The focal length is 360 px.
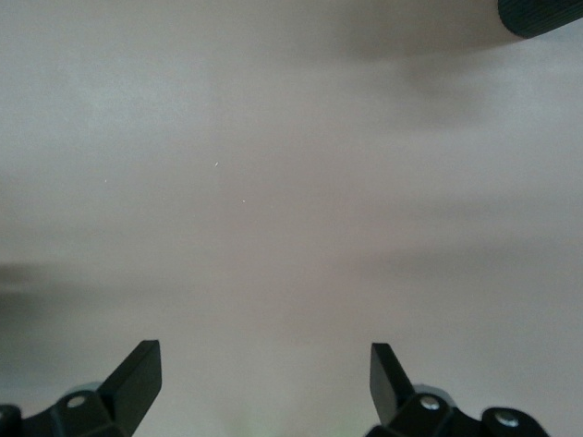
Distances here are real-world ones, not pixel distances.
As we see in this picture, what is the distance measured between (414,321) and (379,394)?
504 mm

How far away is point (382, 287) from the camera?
0.578 meters

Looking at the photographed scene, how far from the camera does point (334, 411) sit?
0.634m

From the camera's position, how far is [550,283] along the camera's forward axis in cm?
57.2

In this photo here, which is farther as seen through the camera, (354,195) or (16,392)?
(16,392)

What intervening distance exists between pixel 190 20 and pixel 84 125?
218mm

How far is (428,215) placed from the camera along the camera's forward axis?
21.66 inches

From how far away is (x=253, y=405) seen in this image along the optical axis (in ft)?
2.077

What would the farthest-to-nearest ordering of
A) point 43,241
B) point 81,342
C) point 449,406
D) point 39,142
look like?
point 81,342 > point 43,241 > point 39,142 > point 449,406

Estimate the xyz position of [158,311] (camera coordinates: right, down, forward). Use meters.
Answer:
(-0.222, 0.156, 0.594)

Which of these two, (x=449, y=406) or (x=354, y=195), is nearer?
(x=449, y=406)

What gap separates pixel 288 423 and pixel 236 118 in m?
0.536

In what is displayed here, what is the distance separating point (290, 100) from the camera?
0.515m

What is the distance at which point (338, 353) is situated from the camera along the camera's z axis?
607 mm

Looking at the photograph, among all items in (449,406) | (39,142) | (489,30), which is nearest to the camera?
(449,406)

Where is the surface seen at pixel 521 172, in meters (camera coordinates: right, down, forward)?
(0.347, -0.070, 0.533)

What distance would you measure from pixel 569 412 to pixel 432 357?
0.899 feet

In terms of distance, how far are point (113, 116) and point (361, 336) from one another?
0.521 meters

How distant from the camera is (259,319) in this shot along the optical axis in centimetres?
59.4

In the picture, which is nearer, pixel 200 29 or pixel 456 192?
pixel 200 29

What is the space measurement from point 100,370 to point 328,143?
0.551 m

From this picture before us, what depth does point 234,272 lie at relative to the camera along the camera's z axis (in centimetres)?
57.6

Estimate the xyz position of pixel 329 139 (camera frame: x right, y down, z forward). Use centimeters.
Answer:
(5.6, -11.7, 52.7)
